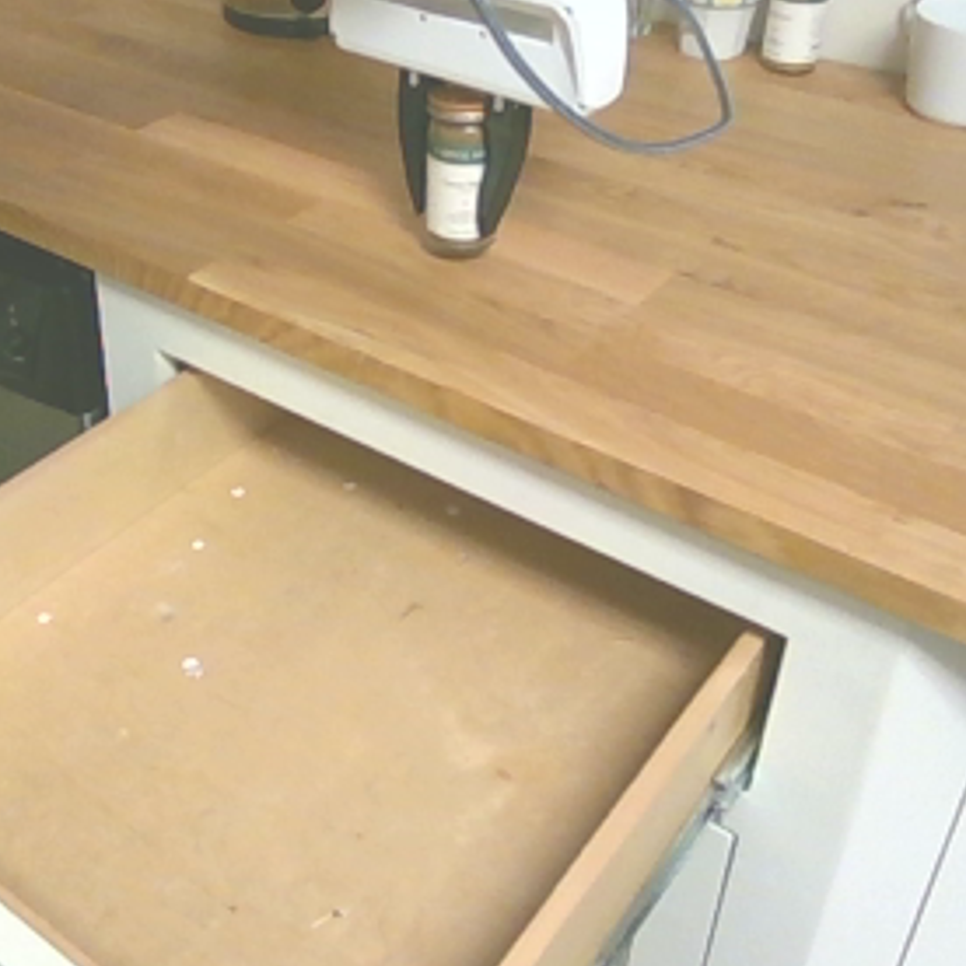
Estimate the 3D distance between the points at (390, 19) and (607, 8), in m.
0.147
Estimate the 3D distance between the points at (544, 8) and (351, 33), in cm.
14.7
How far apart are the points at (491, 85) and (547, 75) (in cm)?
4.2
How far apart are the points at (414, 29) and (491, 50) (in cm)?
5.8
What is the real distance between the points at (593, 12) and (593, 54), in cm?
2.3
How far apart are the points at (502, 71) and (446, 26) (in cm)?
4.6
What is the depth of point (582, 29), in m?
0.739
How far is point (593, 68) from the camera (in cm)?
74.8
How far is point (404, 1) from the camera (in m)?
0.827
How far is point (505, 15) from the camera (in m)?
0.781
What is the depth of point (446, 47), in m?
0.816
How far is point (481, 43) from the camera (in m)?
0.797
